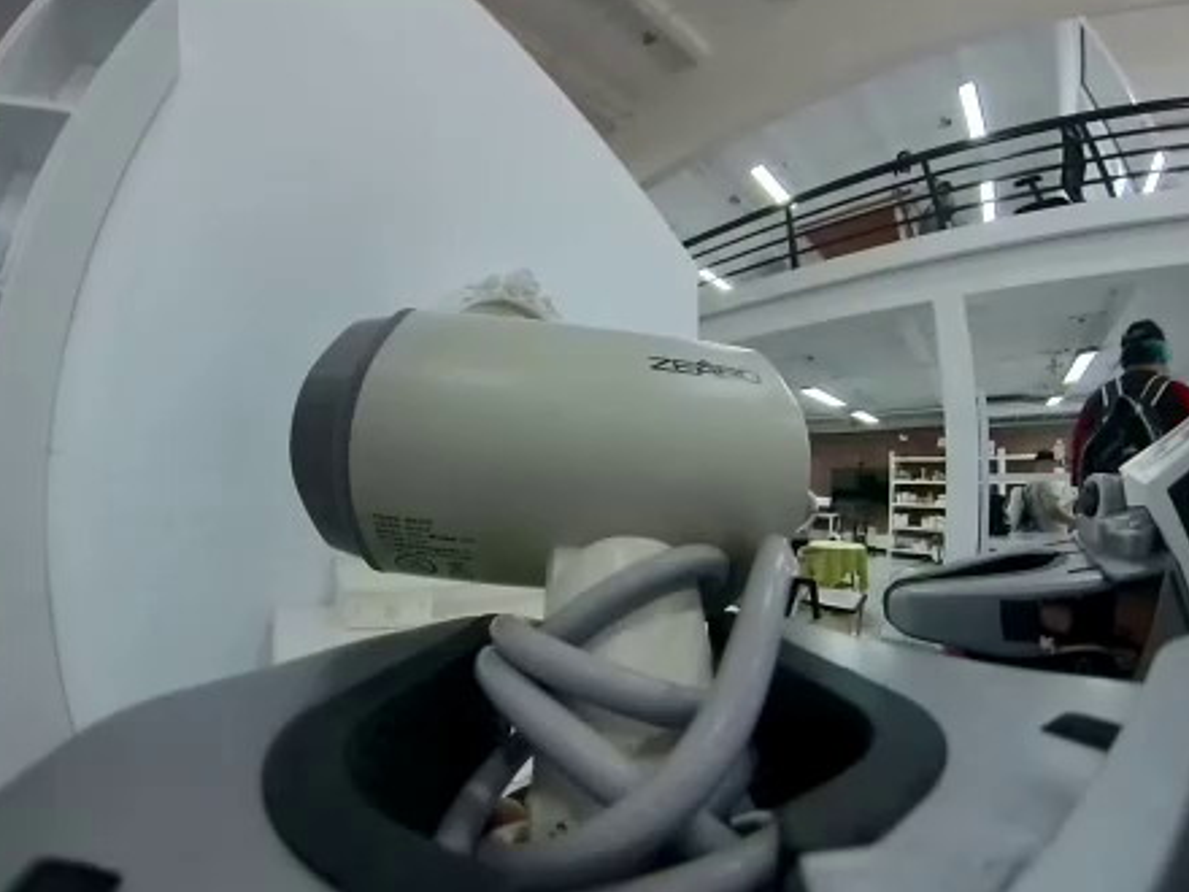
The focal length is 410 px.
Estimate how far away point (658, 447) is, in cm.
9.6
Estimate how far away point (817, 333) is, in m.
3.306
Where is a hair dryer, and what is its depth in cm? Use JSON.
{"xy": [560, 441], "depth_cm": 9.5}
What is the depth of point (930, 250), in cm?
236.5
